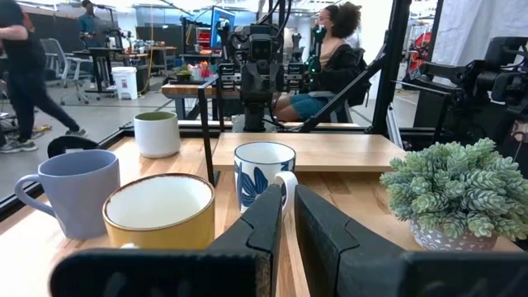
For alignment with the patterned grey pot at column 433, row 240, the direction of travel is right.
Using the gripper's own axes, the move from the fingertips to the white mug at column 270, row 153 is 0.5 cm to the left, 8.6 cm down and 28.4 cm forward.
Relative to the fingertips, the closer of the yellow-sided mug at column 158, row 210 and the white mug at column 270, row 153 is the yellow-sided mug.
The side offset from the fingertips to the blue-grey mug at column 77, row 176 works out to 23.5 cm to the left.
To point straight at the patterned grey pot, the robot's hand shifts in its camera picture down.
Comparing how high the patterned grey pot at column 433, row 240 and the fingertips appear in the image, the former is lower.
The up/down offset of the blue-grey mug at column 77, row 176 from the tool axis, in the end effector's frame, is 8.2 cm down.
